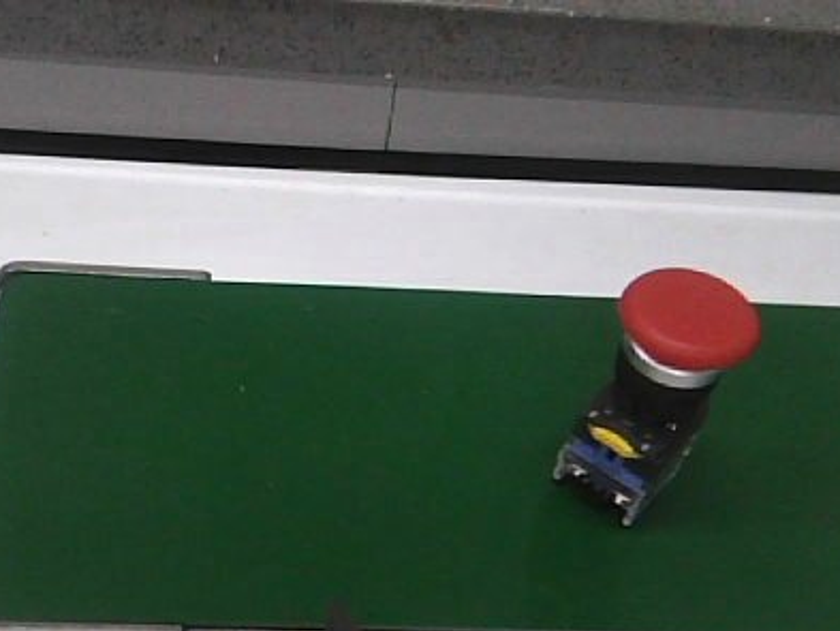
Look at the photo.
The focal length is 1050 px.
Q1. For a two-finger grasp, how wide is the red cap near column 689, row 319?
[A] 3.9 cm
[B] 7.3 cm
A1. [A] 3.9 cm

